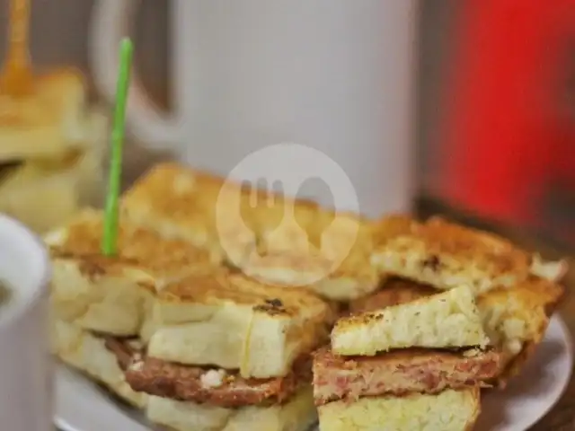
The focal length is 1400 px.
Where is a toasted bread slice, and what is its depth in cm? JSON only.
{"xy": [257, 230], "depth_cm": 48.9}
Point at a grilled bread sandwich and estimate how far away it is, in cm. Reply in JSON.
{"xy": [181, 300], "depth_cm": 43.5}
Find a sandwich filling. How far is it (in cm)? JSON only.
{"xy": [204, 380], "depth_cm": 41.8}
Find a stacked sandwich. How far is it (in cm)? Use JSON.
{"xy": [477, 268], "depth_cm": 44.9}
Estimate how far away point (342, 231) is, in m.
0.487
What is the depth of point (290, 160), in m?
0.548
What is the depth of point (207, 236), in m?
0.483
